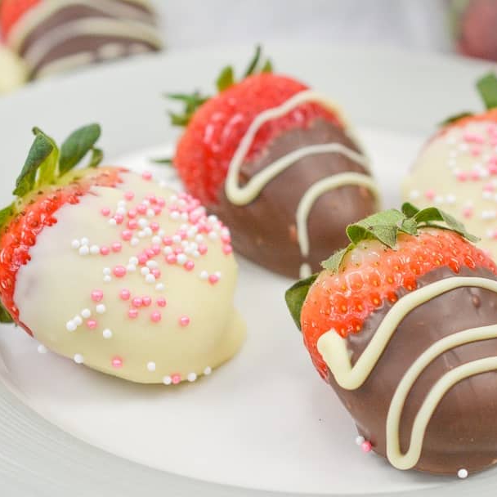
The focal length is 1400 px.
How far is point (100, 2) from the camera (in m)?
0.35
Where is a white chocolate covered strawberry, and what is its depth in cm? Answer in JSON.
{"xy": [113, 268], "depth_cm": 24.7}
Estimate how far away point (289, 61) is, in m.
0.35
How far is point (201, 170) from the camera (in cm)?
28.2
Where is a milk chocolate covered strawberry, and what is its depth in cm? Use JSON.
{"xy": [423, 343], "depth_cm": 22.7}
